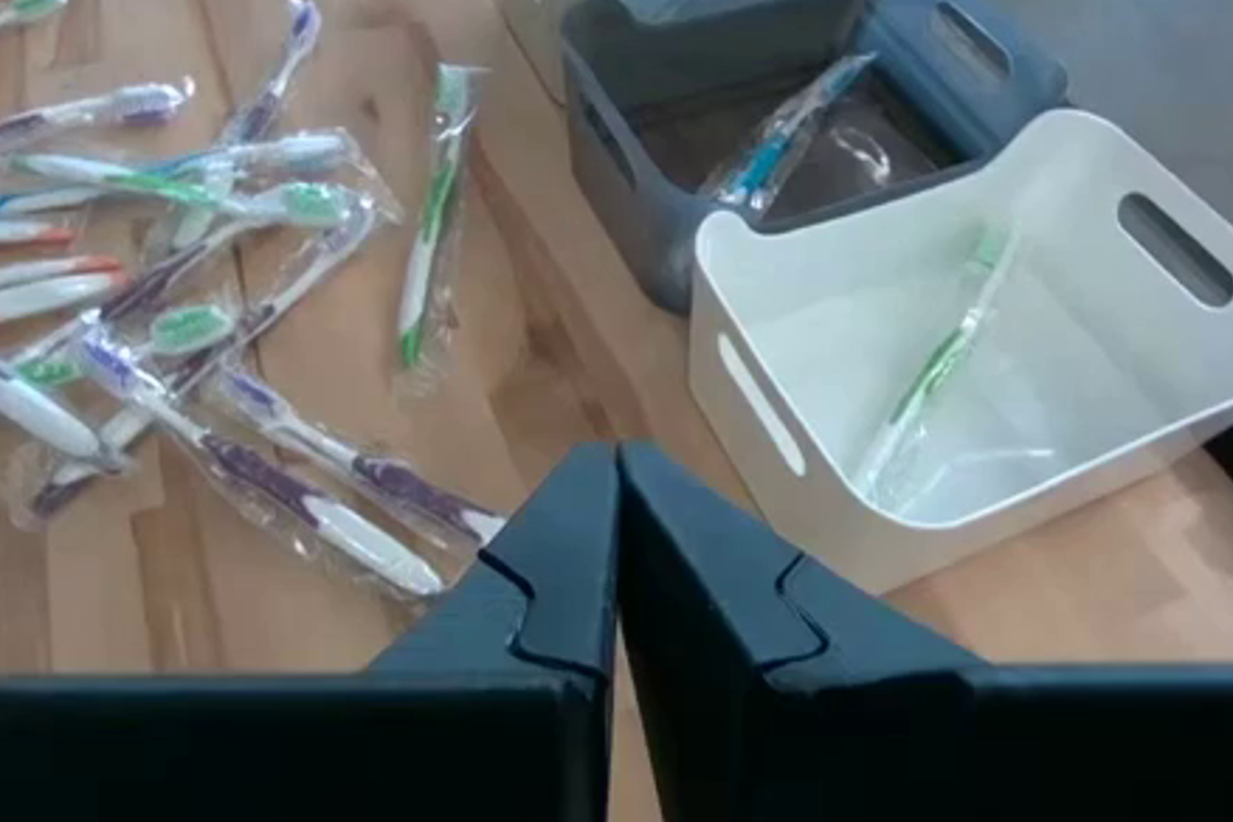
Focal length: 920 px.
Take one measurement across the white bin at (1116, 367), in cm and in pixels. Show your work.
Real size ≈ 20.6 cm
Edge pixels: (720, 438), (1219, 216)
Size in pixels = sqrt((1219 - 720)^2 + (438 - 216)^2) = 546 px
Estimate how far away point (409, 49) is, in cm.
51.7
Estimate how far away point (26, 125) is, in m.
0.466
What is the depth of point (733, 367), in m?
0.324
